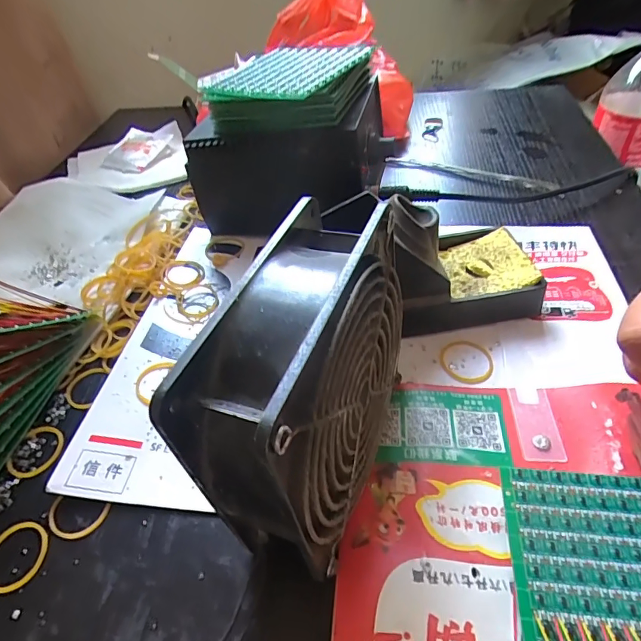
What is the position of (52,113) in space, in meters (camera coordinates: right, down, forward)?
(-0.292, -0.226, 0.486)

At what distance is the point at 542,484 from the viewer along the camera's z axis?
204 mm

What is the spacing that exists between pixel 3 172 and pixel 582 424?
554mm

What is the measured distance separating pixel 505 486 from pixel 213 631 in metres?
0.14

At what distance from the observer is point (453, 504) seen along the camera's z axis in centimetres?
21.2

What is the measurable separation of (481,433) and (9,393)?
0.862 feet

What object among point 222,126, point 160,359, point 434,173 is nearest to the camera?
point 160,359

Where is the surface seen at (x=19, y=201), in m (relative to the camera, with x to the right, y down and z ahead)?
(-0.285, -0.113, 0.422)

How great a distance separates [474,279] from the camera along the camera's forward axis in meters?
0.29

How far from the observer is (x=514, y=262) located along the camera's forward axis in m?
0.29

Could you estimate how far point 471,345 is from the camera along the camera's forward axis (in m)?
0.28

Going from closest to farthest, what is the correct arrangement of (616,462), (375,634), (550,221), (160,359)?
(375,634), (616,462), (160,359), (550,221)

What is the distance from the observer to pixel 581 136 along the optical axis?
0.43 m

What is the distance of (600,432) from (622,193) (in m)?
0.25

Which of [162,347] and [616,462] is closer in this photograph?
[616,462]

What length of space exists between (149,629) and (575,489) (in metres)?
0.20

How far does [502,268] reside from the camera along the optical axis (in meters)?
0.29

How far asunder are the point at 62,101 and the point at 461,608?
593 mm

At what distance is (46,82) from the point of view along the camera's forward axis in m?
0.47

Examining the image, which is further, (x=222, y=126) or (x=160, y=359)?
(x=222, y=126)

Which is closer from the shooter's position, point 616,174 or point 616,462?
point 616,462

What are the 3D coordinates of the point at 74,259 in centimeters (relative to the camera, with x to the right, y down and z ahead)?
(-20.3, -5.1, 36.8)

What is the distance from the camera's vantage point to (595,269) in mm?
314
